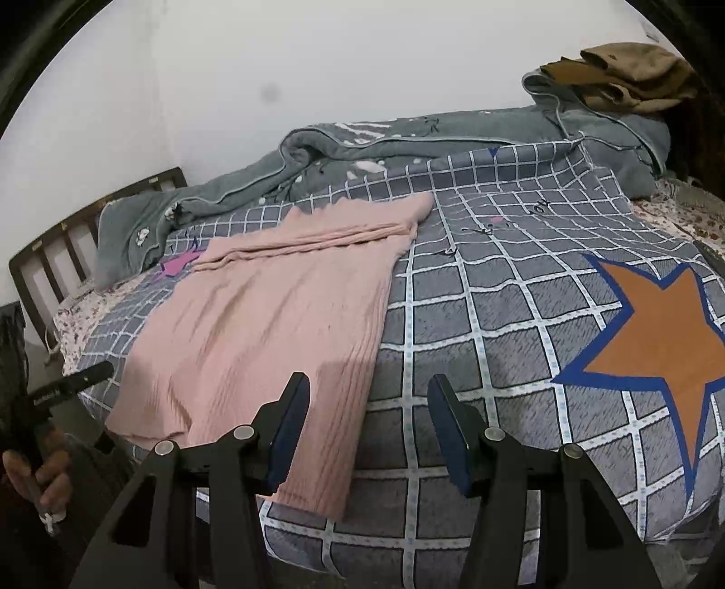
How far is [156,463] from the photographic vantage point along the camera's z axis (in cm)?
5.4

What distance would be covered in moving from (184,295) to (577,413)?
41.4 cm

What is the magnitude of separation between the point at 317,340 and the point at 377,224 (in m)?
0.199

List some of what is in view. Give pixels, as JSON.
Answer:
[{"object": "orange star", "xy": [652, 340]}, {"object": "wooden headboard", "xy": [59, 254]}]

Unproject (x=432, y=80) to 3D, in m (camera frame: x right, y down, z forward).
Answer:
(0.212, -0.740, 0.664)

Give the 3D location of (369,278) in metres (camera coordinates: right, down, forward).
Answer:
(0.001, -0.024, 0.226)

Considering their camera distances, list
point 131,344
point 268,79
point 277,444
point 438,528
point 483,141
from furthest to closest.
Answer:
point 268,79 > point 483,141 > point 131,344 > point 438,528 > point 277,444

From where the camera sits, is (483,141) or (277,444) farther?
(483,141)

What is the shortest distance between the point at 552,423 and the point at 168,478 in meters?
0.159

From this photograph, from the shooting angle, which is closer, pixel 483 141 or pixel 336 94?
pixel 483 141

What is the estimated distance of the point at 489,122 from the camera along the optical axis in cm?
46.7

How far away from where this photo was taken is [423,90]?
692mm

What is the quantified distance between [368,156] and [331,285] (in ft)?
1.445

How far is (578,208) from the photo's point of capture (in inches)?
12.25

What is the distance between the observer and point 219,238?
19.06 inches

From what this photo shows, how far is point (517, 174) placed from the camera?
43.1cm

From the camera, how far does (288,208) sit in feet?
1.879

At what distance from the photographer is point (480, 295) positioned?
7.04 inches
